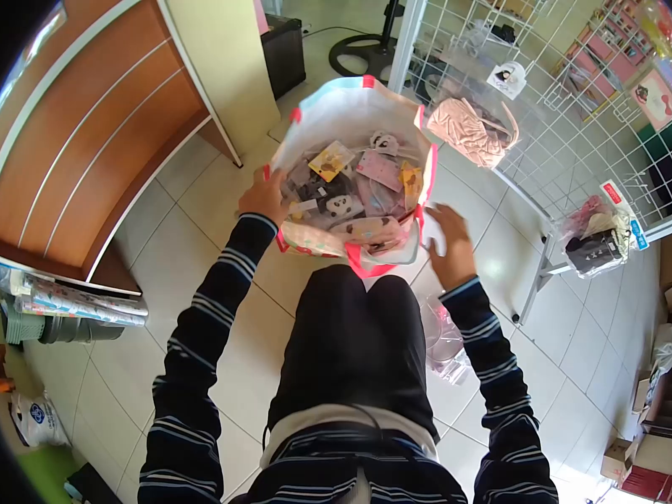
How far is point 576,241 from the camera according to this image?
0.382 m

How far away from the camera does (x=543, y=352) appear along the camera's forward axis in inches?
25.99

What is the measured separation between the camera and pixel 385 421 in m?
0.347

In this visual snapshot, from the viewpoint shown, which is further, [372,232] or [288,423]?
[372,232]

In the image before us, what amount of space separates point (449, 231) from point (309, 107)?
394 mm

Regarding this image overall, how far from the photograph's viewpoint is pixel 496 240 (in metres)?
0.766

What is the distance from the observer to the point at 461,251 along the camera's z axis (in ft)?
1.022

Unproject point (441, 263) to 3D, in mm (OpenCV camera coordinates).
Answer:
(146, 15, 340)

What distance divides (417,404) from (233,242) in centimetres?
41.2

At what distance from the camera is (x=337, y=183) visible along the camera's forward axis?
0.627 meters

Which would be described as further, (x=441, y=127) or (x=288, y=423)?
(x=441, y=127)

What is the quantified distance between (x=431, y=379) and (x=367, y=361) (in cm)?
35.8

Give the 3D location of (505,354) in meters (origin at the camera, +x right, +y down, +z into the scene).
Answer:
(0.244, 0.149, 0.296)

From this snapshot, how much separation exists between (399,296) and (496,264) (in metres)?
0.456

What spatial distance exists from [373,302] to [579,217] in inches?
21.14

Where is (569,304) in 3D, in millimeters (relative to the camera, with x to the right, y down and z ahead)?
(922, 203, 698)

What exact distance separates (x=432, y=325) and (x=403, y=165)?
0.448 meters

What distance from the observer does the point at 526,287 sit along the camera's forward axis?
723 mm

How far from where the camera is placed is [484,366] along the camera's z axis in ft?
1.028

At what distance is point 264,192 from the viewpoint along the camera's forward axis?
37.2 centimetres
